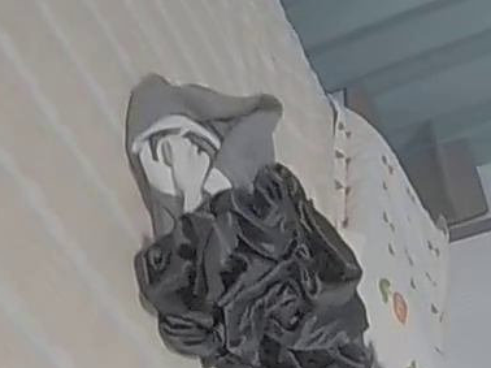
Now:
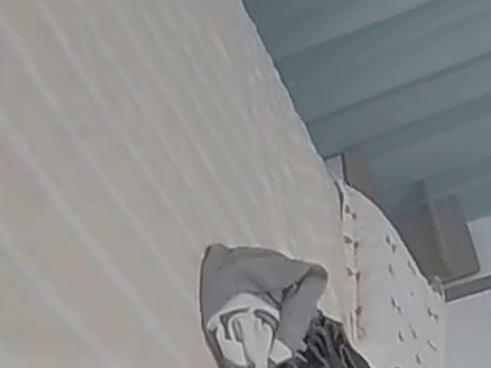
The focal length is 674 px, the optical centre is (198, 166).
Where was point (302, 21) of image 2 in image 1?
out of view
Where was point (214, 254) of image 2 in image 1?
[152, 85]
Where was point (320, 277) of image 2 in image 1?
[274, 116]
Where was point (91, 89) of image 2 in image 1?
out of view
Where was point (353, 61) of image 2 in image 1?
out of view
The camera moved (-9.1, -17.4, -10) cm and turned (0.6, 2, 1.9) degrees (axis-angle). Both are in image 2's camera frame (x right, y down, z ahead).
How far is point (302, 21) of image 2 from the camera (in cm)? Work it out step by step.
Same point in image 1: out of view, so can't triangulate
Estimated depth ≈ 174.5 cm
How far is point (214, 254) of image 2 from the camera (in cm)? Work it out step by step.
Same point in image 1: (152, 85)
Lens distortion: small
Without the rotation = (152, 85) rotated by (-0.6, -2, -1.9) degrees = (126, 94)
Parallax in y = 94 - 254 = -160 px
Pixels from centre = 94 - 166 = -72 px
Depth = (focal length * move down - pixels from centre * move ahead) / parallax = (674 * (-17.4) - (-72) * (-10)) / (-160) = (-11727.6 - 720) / (-160) = -12447.6 / (-160) = 77.8 cm
